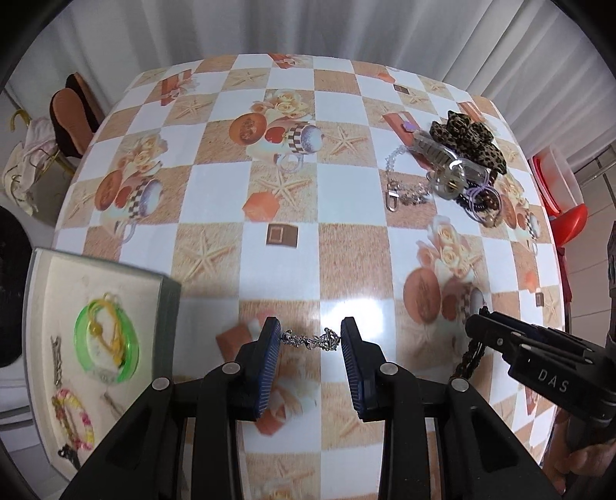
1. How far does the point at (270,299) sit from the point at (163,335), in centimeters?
9.1 centimeters or so.
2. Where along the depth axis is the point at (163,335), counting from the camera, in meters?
Estimated at 0.146 meters.
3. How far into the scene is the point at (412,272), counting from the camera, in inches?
Roughly 8.0 inches.
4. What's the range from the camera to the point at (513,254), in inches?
Around 8.9 inches.
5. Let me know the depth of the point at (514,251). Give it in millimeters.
It's 229 millimeters away.
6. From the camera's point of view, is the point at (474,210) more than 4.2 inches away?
Yes
